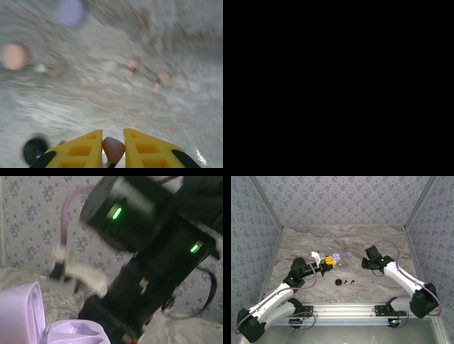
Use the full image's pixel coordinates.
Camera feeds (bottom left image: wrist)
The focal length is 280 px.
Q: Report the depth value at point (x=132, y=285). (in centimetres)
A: That's 28.7 centimetres.
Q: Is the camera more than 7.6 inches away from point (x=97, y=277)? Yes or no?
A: Yes
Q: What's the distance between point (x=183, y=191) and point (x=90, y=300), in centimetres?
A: ~14.3 centimetres
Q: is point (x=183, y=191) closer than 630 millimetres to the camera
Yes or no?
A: Yes
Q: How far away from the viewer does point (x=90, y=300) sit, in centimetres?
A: About 28.2 centimetres.
